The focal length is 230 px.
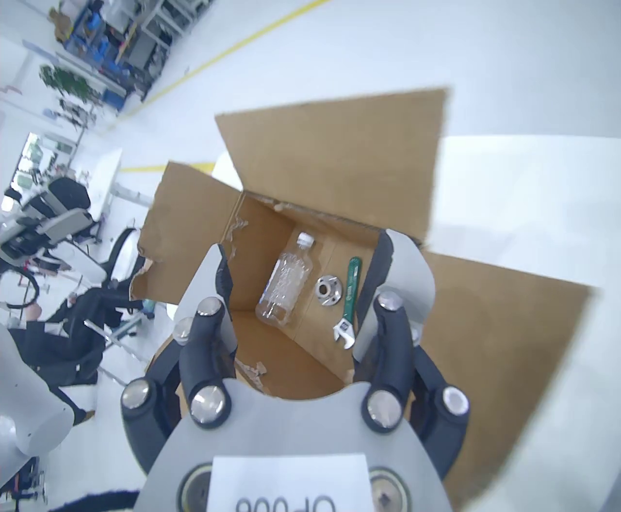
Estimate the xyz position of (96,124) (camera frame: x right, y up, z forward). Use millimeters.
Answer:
(-5080, 3086, 5505)

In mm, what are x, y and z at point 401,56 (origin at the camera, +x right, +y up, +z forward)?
(543, 1017, 1167)

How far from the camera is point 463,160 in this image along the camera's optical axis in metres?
0.342

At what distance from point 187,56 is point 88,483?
546.6cm

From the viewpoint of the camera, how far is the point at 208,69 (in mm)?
2685

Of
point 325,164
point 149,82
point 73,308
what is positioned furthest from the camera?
point 149,82

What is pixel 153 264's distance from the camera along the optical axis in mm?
367

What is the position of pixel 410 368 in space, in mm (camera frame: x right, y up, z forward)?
(33, -36, 67)

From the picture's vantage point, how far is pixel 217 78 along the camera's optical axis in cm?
246.5

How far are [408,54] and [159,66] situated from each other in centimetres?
475.2

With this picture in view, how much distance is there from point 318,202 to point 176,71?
178.21 inches

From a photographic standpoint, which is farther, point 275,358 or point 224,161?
point 224,161

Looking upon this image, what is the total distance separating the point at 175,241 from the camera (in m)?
0.376

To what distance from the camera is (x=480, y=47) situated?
0.933 metres

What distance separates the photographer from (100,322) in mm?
1644

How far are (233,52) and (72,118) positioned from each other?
5.482m

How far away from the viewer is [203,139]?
7.598ft

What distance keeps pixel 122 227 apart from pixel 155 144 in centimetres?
121.0

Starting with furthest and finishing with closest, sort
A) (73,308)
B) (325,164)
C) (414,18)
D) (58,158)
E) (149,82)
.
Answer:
(58,158) > (149,82) > (73,308) > (414,18) > (325,164)

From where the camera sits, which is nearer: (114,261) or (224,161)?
(224,161)

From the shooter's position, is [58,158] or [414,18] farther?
[58,158]

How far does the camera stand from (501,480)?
0.761 feet

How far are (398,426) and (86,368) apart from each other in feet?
7.114
